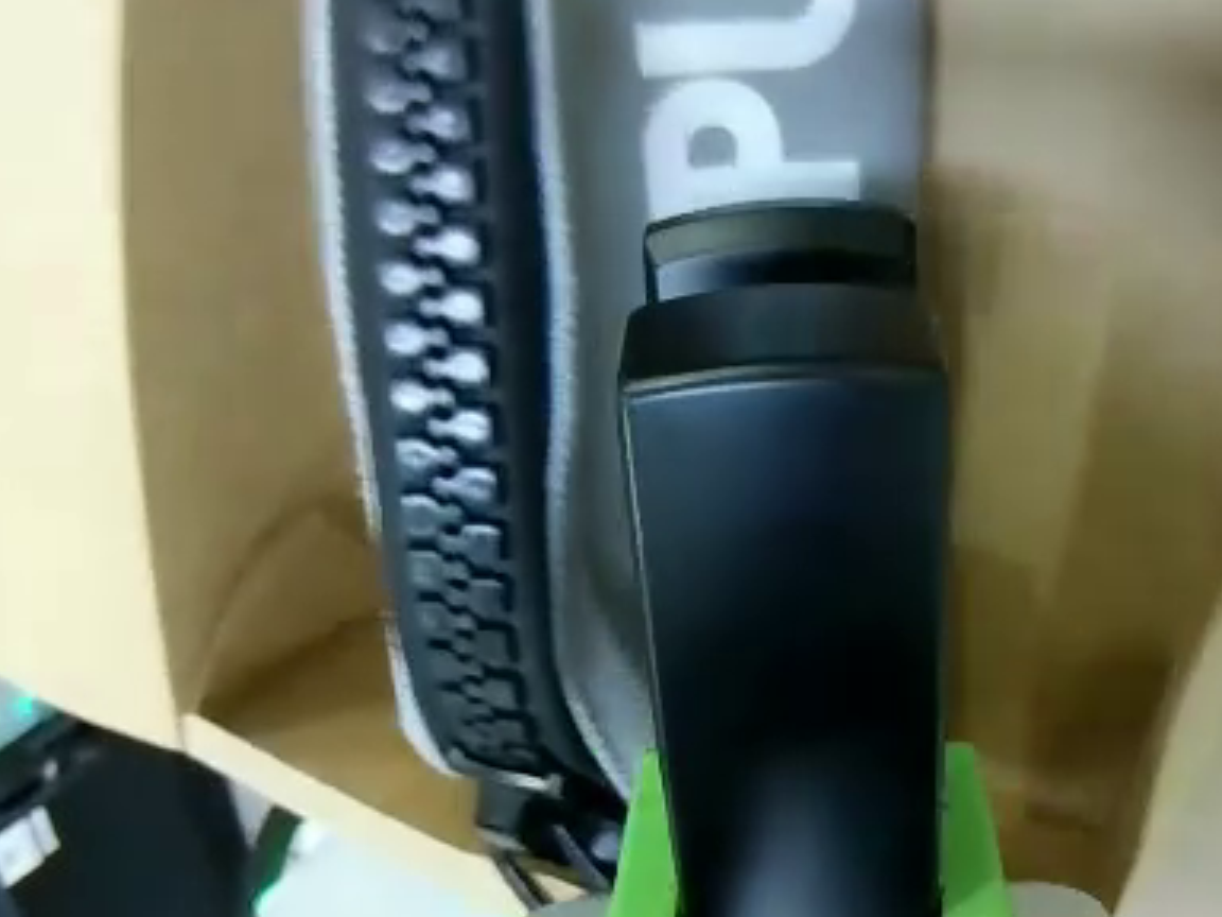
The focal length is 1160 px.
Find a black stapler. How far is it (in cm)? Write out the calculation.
Location: (784, 619)
Edge pixels: (649, 674), (938, 656)
Size in pixels = √((938 - 649)² + (674 - 656)²) = 290 px
Real size ≈ 2.7 cm
Depth = focal length × real size / size in pixels = 1160 × 2.7 / 290 = 10.8 cm
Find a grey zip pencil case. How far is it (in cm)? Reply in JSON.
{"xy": [717, 11], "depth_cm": 16.8}
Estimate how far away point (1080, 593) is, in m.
0.221
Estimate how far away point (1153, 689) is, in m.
0.222
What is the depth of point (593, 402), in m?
0.156
